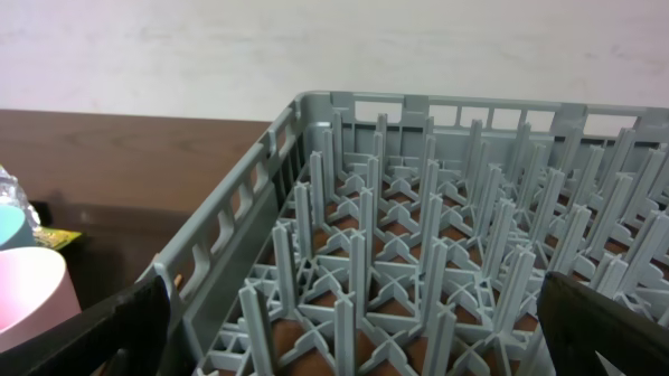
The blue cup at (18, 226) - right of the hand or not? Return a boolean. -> False
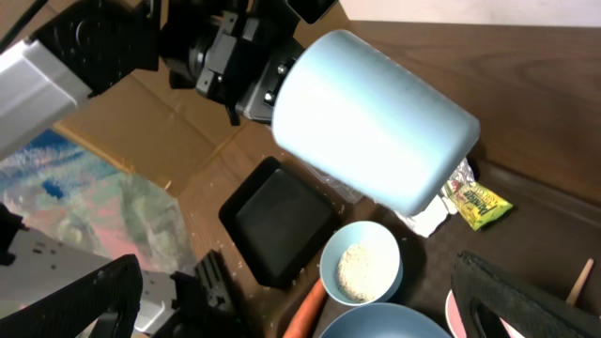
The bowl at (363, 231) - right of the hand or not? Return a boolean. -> True
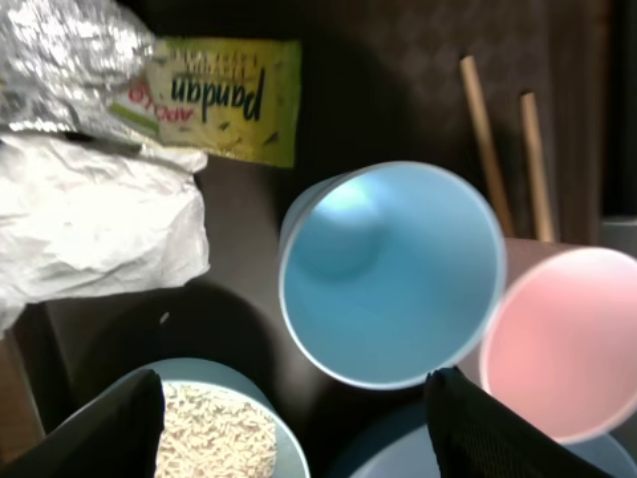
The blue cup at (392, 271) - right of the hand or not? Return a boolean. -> True
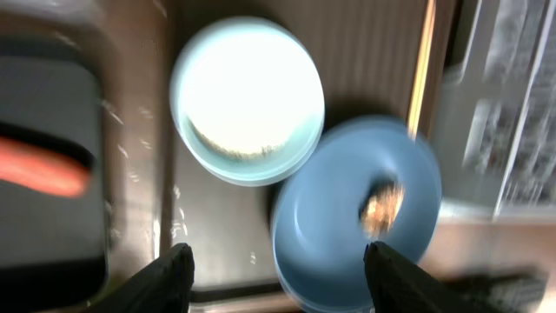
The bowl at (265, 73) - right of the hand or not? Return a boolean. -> False
